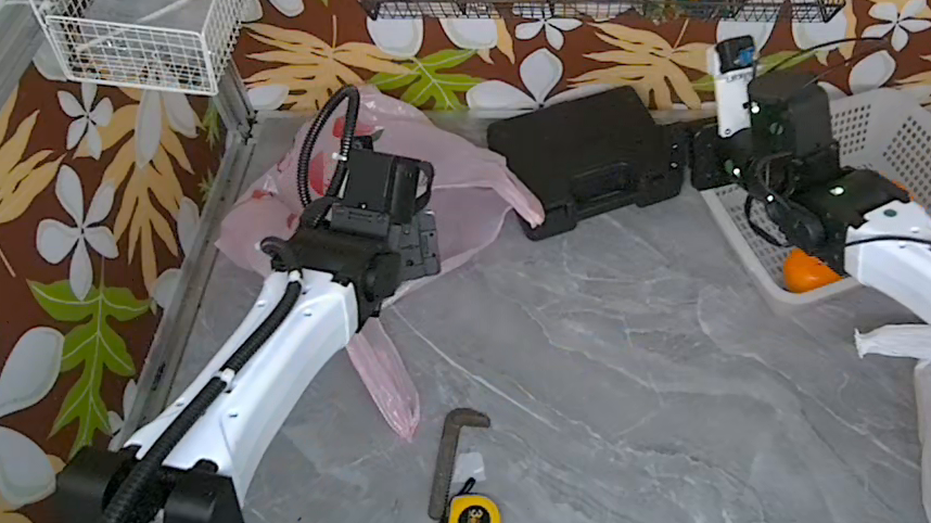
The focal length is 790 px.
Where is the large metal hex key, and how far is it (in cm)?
(455, 420), 91.4 cm
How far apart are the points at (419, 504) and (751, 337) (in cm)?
44.0
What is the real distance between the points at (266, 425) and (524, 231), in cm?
60.3
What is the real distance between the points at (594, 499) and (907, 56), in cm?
78.0
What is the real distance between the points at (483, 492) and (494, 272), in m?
0.28
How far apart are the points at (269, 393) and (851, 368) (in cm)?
71.1
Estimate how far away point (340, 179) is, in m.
0.68
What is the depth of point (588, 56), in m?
1.18
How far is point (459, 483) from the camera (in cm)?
87.8
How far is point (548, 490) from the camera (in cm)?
87.4
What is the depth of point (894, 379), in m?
0.96
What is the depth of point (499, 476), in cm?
88.0
